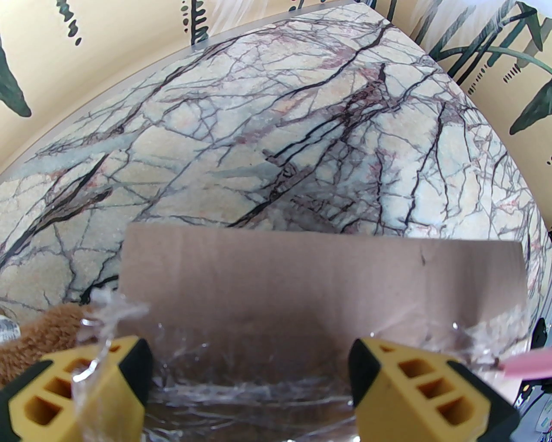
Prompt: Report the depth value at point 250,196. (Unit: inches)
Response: 11.4 inches

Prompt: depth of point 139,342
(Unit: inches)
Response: 3.3 inches

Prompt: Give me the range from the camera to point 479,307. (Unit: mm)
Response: 99 millimetres

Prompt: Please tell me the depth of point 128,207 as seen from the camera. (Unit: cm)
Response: 27.7 centimetres

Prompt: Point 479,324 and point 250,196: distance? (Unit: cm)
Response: 23.5 centimetres

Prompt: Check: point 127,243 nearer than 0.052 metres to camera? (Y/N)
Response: N

